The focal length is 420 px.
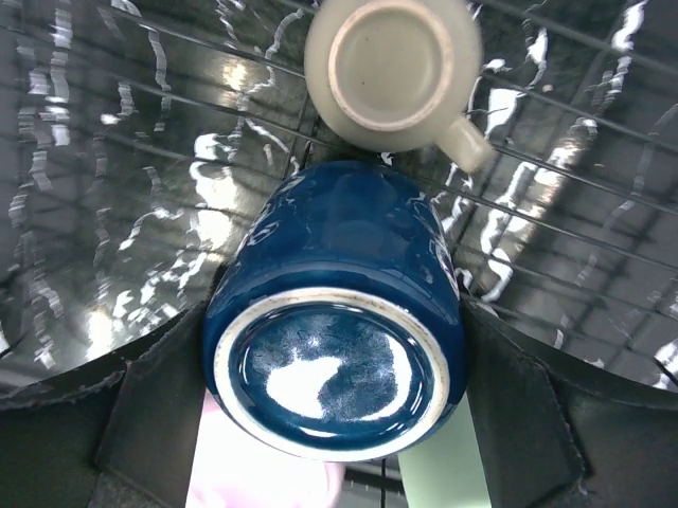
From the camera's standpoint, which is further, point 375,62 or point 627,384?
point 375,62

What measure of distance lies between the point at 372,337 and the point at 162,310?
0.21 meters

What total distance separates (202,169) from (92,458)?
0.19m

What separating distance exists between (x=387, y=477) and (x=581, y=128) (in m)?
0.29

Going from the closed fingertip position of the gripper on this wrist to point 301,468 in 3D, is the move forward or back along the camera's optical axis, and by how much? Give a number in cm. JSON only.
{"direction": "forward", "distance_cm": 2.1}

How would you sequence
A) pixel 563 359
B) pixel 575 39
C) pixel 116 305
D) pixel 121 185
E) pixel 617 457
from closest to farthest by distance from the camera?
pixel 617 457, pixel 563 359, pixel 575 39, pixel 121 185, pixel 116 305

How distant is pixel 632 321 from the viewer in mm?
253

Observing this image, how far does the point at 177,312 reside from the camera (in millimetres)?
279

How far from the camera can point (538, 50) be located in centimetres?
19.6

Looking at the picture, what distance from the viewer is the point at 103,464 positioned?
0.241 ft

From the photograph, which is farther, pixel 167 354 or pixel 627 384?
pixel 167 354

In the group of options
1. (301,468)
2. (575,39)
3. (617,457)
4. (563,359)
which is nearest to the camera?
(617,457)

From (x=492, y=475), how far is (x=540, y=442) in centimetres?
3.6

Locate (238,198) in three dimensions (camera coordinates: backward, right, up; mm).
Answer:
(-241, -61, 35)

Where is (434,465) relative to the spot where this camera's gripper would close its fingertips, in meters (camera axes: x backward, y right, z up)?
(-0.011, 0.037, -0.061)

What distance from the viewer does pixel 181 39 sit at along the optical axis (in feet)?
0.68

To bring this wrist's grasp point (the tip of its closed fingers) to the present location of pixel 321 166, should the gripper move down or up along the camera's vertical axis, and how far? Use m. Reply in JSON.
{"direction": "up", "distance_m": 0.057}

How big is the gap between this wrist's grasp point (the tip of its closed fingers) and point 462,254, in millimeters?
121

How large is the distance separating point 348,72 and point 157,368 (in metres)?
0.10

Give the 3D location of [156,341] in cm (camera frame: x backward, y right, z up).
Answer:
(-10.4, -4.7, -2.1)

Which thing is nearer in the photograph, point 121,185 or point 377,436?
point 377,436

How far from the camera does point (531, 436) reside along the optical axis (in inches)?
3.51

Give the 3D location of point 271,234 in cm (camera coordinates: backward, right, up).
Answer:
(-12.6, -2.2, 0.7)

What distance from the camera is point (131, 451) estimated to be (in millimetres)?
83

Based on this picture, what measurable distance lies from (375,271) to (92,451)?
2.75 inches

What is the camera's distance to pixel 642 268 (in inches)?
9.35

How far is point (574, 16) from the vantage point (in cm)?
18.9
